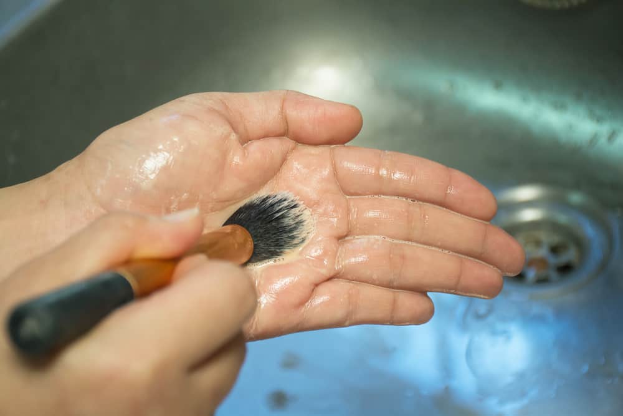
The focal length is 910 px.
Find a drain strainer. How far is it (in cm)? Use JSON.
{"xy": [554, 237], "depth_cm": 52.8}
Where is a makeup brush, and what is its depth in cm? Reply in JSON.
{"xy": [151, 275], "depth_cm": 33.7}
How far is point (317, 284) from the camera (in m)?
0.44
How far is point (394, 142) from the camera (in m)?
0.56
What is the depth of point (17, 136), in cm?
50.9
